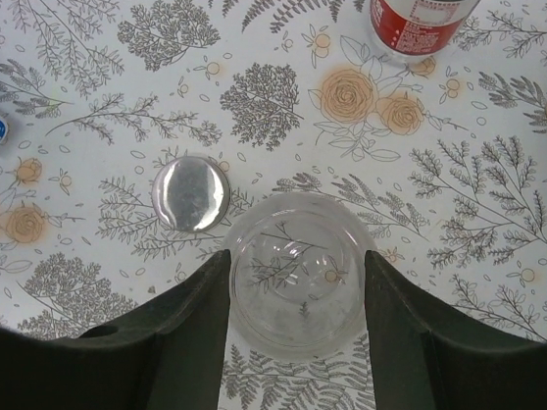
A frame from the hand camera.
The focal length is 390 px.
Question: I'm curious how wide the silver cap near column 190, row 186 is. Report lengths in centimetres.
Answer: 6

Question: camera to the silver cap near column 190, row 186 distance pls
Report lengths in centimetres.
Answer: 27

